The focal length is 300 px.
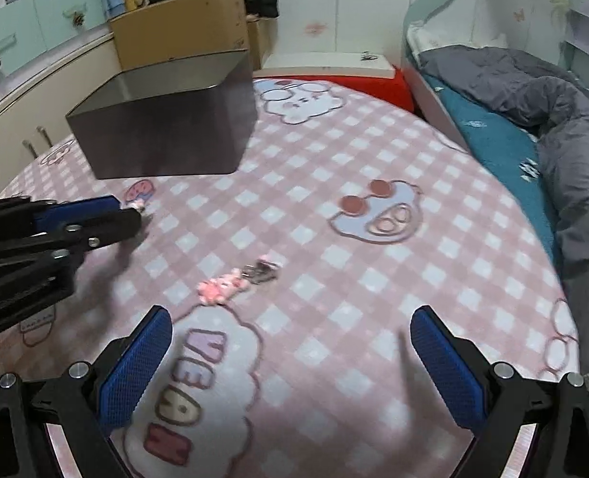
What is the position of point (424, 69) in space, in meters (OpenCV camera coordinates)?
(0.593, -0.763, 1.092)

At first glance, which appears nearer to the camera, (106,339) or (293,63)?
(106,339)

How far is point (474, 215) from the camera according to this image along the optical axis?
172 mm

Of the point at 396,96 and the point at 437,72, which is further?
the point at 396,96

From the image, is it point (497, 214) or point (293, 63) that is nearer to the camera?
point (497, 214)

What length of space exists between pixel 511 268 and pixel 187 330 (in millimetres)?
185

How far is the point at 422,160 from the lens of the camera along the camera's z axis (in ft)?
0.683

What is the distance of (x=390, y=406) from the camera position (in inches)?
4.20

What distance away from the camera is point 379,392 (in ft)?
0.364

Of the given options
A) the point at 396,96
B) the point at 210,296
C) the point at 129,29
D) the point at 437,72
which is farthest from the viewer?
the point at 396,96

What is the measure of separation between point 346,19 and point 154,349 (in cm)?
169.7

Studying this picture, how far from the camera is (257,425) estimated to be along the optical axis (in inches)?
4.12

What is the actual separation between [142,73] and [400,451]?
0.320 metres

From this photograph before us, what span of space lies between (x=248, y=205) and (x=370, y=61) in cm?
143.9

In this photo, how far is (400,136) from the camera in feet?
0.747

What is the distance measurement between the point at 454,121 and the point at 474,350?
0.999 metres

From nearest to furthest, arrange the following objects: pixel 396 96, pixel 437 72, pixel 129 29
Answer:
pixel 129 29, pixel 437 72, pixel 396 96

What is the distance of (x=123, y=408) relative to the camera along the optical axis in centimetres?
6.5

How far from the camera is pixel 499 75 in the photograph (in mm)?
858

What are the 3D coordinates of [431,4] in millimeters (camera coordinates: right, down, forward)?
(736, -1225, 1069)

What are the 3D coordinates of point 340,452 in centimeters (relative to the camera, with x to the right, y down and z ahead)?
(1.8, 8.6, 9.5)

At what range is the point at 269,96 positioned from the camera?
0.933ft

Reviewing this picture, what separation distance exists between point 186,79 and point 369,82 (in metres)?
1.257
